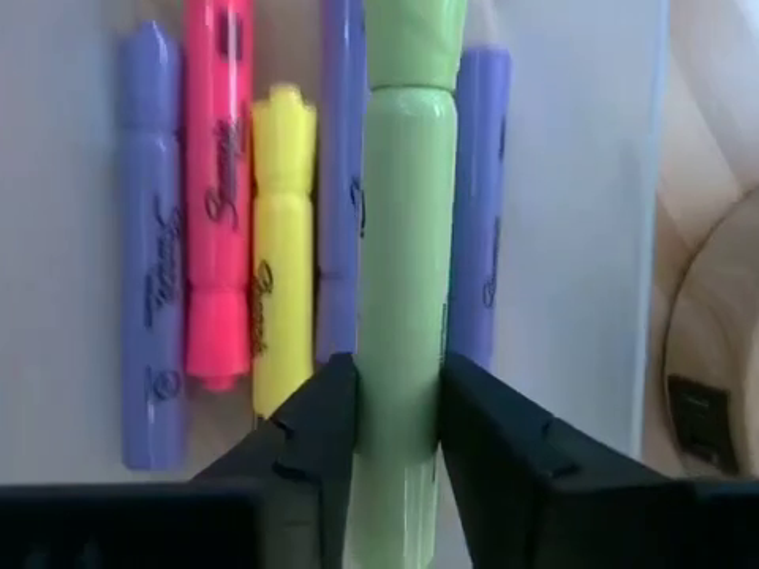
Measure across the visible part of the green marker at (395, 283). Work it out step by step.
True size ≈ 1.5 cm
Opposite edges: (361, 283), (447, 285)
Size in the image = sqrt((447 - 361)^2 + (285 - 283)^2) = 86 px
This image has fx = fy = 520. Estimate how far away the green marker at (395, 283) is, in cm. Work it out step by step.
Depth = focal length * true size / size in the image = 520 * 1.5 / 86 = 9.1 cm
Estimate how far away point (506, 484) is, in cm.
6.7
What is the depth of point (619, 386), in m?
0.17
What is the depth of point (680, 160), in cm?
17.1
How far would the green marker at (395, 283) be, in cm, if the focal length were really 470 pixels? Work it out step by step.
Depth = focal length * true size / size in the image = 470 * 1.5 / 86 = 8.2 cm
